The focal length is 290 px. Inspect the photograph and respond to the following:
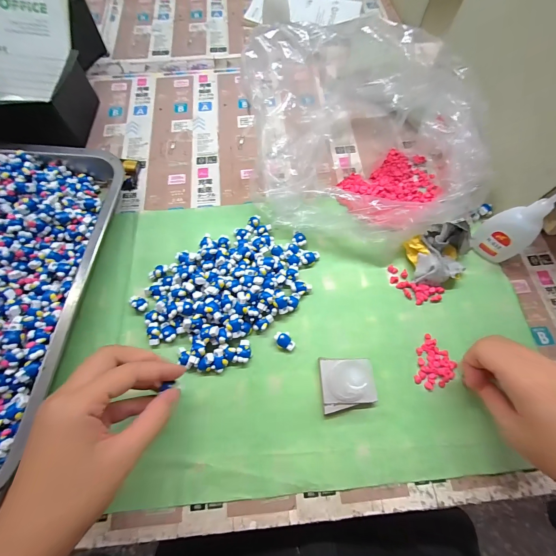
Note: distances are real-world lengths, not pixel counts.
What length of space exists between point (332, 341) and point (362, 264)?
97mm

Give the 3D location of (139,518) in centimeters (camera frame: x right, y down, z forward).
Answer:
(-11.5, 20.0, 23.8)

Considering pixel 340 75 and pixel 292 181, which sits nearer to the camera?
pixel 292 181

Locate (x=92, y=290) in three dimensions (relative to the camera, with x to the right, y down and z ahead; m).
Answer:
(-0.203, 0.014, 0.314)

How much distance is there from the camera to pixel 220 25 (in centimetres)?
50.5

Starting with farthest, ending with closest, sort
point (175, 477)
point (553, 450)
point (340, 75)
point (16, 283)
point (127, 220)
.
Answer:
1. point (340, 75)
2. point (127, 220)
3. point (16, 283)
4. point (175, 477)
5. point (553, 450)

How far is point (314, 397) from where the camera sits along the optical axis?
0.885 ft

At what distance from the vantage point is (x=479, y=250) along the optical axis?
0.328 m

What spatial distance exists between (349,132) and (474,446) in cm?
39.7

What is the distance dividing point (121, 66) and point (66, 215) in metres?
0.314

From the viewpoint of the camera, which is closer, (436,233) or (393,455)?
(393,455)

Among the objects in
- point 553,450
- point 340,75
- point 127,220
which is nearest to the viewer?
point 553,450

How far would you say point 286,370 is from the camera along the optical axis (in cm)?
27.8

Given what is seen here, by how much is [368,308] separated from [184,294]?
0.627 ft

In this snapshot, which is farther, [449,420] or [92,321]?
[92,321]

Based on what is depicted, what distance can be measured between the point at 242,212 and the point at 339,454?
27.4 cm

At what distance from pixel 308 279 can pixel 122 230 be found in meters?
0.230

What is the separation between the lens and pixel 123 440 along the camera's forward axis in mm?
182

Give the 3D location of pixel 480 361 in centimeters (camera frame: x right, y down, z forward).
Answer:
(16.4, 6.8, 23.2)

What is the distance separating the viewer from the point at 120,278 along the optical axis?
12.54 inches

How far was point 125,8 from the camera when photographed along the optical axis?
522 mm

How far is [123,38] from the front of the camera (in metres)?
0.490

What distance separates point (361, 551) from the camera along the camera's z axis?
27.9 centimetres
